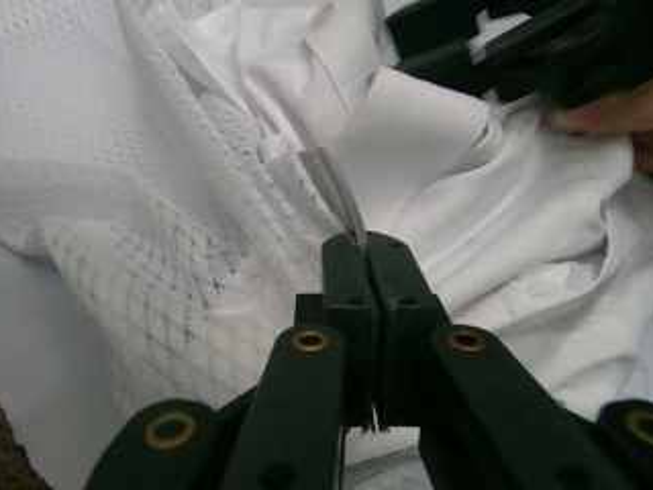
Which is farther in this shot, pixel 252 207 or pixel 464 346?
pixel 252 207

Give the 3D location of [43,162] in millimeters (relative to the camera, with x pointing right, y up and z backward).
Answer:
(-121, 35, -185)

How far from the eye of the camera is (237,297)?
144 mm

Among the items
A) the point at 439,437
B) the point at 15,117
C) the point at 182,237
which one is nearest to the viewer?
the point at 439,437

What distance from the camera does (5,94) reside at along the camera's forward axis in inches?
8.92

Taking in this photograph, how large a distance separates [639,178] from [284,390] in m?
0.218

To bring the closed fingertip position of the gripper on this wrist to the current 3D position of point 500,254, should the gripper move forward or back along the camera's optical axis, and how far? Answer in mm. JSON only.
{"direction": "forward", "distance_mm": 52}

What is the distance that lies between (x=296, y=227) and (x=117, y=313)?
2.37 inches

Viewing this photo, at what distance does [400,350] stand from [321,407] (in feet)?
0.077

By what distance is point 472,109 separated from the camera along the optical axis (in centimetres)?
15.1

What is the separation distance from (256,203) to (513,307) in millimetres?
101

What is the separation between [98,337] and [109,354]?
21mm

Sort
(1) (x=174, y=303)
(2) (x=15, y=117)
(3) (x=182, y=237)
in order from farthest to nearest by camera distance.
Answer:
1. (2) (x=15, y=117)
2. (3) (x=182, y=237)
3. (1) (x=174, y=303)

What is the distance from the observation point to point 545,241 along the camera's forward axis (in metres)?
0.168

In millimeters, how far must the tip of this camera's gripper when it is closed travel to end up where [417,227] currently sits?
61

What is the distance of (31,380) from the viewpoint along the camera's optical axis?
0.147 meters

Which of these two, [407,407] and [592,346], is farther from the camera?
[592,346]

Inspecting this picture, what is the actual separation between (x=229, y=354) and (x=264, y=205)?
0.048 meters

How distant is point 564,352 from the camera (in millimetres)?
165

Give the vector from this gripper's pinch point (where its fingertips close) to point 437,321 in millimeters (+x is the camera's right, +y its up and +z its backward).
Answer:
(12, -6, 37)

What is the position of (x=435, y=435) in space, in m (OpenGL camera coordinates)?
(0.017, -0.030, -0.070)

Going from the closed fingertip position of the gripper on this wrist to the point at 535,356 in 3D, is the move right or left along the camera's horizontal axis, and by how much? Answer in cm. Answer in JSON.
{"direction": "right", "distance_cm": 7.1}

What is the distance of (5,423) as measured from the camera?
131 millimetres

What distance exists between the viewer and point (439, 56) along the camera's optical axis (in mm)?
151

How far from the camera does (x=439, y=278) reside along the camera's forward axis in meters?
0.165

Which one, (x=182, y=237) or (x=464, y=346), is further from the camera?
(x=182, y=237)

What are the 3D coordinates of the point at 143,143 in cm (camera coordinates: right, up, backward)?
(-9.1, 5.0, -21.7)
